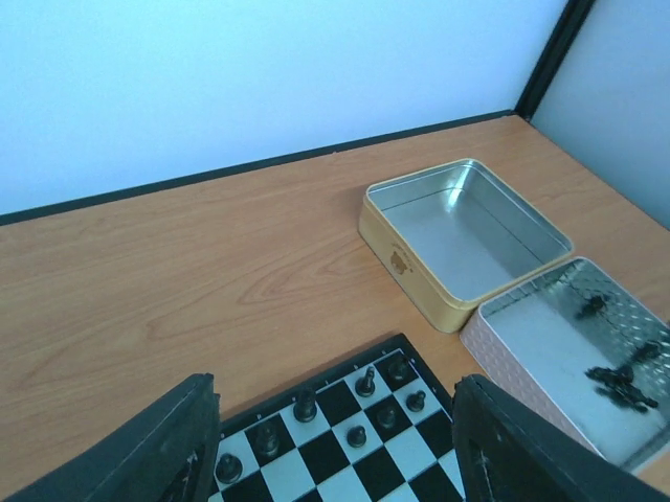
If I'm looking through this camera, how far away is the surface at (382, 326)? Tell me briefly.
That's 42.3cm.
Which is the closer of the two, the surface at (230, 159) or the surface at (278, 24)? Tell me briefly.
the surface at (278, 24)
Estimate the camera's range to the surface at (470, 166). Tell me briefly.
Estimated at 53.9cm.
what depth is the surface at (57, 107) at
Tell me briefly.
It's about 43.1cm away.
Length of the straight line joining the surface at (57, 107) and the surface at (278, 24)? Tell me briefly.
It's about 26.1cm.
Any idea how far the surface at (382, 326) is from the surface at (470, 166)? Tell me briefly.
I get 25.8cm.
